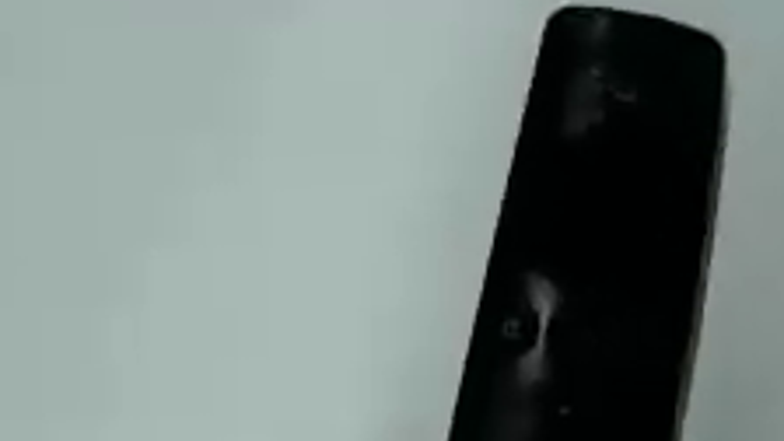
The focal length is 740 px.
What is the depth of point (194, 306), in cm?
14.1
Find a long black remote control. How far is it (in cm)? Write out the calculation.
Location: (565, 390)
Endpoints: (460, 391), (675, 439)
Span in the image = sqrt((675 - 460)^2 + (439 - 391)^2) = 220 px
Actual span: about 3.8 cm
Depth = focal length * actual span / span in the image = 740 * 3.8 / 220 = 12.8 cm
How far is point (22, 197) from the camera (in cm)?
14.8
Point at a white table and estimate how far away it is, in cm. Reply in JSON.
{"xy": [43, 162], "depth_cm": 15.1}
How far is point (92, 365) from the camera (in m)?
0.138
